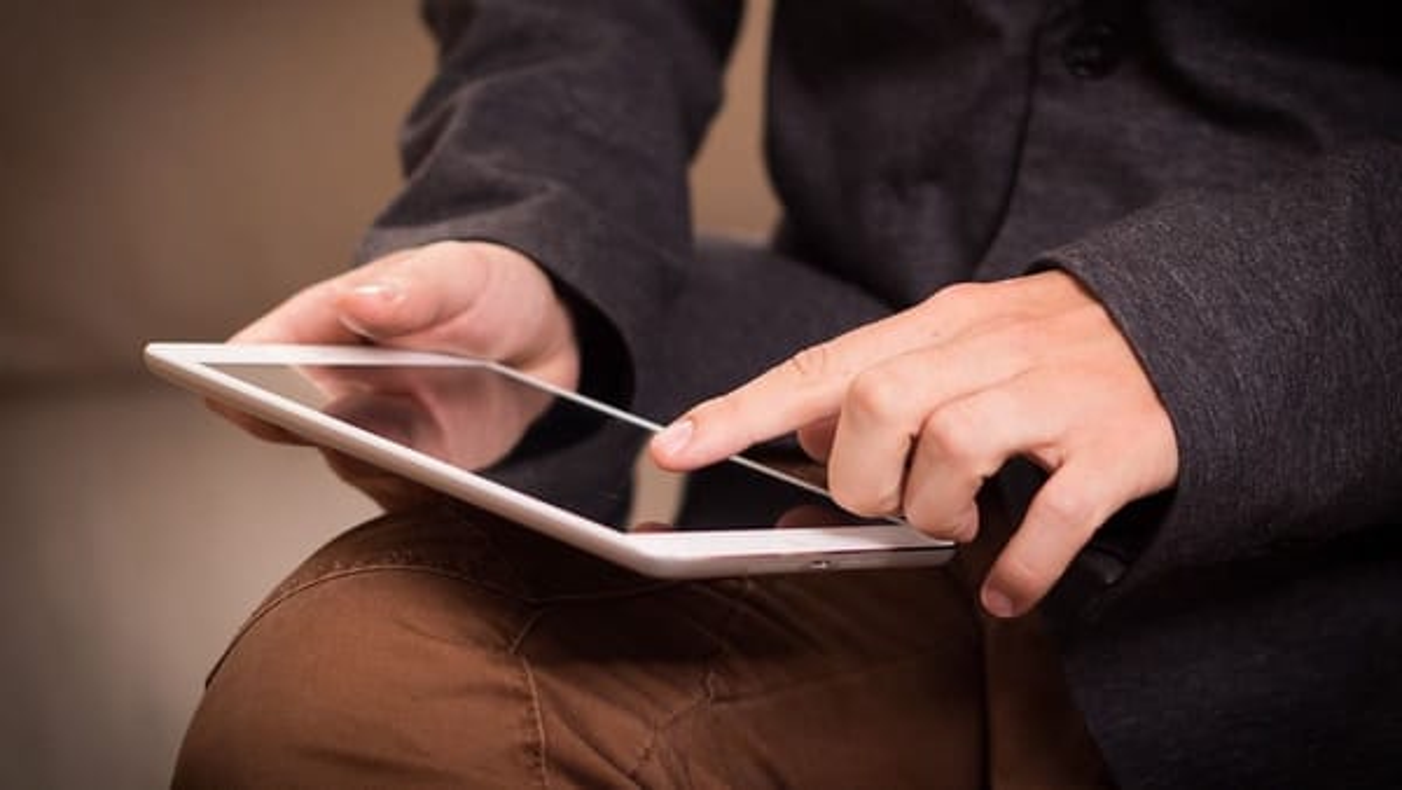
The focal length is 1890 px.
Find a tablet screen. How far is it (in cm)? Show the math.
Pixel: (543, 447)
Endpoints: (220, 363), (889, 522)
Size in the image = √((889 − 220)² + (522 − 363)²) = 688 px
Physical size ≈ 20.0 cm
Depth = focal length × physical size / size in the image = 1890 × 20.0 / 688 = 54.9 cm
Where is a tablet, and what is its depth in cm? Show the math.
Pixel: (545, 456)
Endpoints: (153, 344), (952, 555)
Size in the image = √((952 − 153)² + (555 − 344)²) = 826 px
Physical size ≈ 22.9 cm
Depth = focal length × physical size / size in the image = 1890 × 22.9 / 826 = 52.4 cm
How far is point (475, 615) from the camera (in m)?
0.493
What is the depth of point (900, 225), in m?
0.644
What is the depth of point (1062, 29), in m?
0.587
